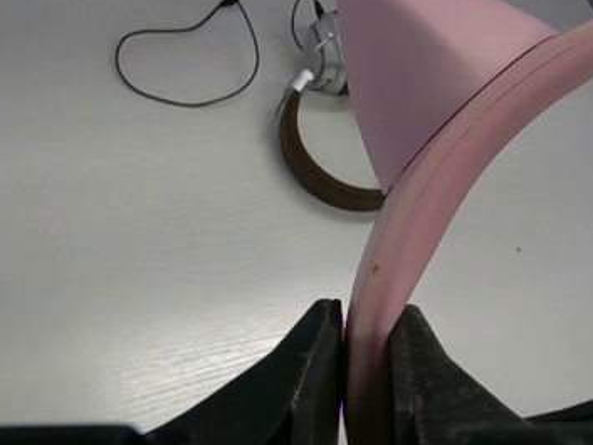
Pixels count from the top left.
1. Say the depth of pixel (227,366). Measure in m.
0.495 metres
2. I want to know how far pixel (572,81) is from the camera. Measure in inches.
4.8 inches
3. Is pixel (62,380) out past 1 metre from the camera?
no
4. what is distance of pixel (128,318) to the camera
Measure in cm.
49.4 centimetres
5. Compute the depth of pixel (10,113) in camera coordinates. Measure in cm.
55.2 centimetres
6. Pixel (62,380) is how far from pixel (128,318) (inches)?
2.4 inches
